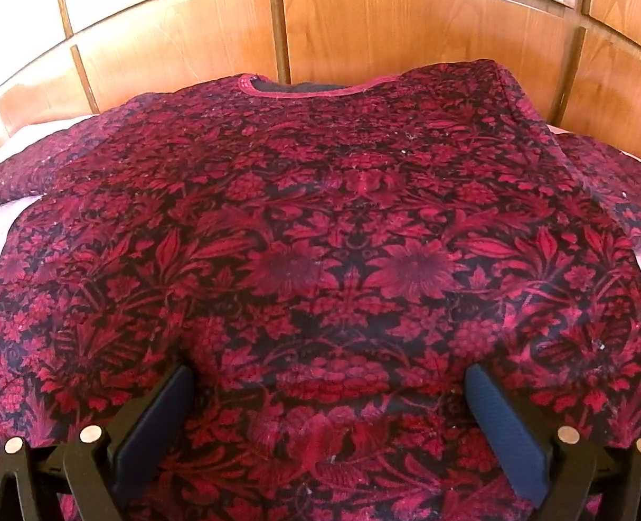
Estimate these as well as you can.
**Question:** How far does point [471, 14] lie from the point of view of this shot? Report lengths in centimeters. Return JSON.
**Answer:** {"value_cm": 25.1}

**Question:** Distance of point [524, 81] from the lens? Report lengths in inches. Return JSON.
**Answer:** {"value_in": 11.8}

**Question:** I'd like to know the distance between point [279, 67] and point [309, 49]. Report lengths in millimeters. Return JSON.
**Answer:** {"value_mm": 46}

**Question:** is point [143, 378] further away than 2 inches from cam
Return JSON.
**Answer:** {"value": true}

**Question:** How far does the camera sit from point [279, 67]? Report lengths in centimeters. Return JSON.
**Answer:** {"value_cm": 35.4}

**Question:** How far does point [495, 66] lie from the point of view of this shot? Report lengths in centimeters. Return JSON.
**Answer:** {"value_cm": 21.7}

